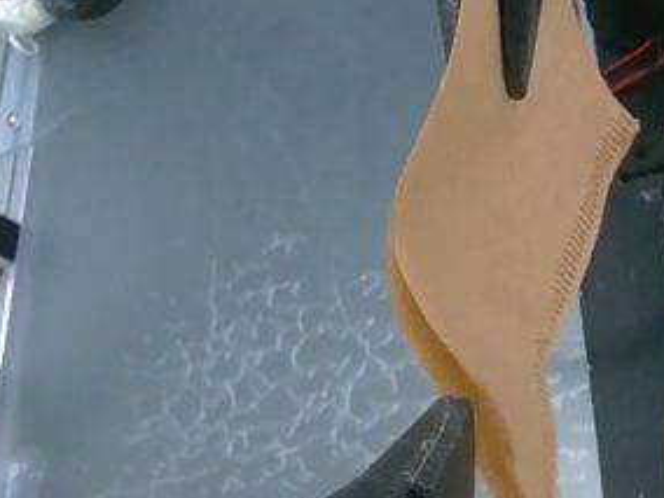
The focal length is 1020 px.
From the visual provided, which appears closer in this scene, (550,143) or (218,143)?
(550,143)

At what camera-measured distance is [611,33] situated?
50.0cm

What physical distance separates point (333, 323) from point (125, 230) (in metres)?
0.192

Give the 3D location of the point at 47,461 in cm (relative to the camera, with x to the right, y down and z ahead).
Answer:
(-16.1, 12.6, 64.2)

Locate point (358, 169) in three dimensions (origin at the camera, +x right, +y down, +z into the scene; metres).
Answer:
(0.017, -0.045, 0.592)

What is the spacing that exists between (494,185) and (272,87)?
51.3cm

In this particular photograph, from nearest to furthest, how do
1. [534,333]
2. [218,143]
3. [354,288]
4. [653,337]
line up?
[534,333]
[653,337]
[354,288]
[218,143]

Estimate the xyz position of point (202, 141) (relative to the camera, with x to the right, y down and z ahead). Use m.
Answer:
(-0.077, -0.067, 0.683)

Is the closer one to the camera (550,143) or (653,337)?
(550,143)

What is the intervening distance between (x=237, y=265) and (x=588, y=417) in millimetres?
249

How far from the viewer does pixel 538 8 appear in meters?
0.163

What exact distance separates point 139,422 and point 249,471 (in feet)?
0.298

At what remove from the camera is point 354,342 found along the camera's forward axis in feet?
1.776

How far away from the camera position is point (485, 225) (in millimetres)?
158

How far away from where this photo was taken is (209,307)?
61.6cm

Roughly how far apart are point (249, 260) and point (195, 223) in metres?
0.057

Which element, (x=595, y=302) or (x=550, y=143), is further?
(x=595, y=302)

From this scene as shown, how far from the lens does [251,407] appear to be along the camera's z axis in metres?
0.564

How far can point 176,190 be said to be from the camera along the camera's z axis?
677mm

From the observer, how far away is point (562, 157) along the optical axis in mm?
178

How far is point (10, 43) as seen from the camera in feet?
2.824

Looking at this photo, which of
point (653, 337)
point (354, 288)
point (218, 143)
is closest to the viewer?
point (653, 337)

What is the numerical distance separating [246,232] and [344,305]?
9.5 centimetres
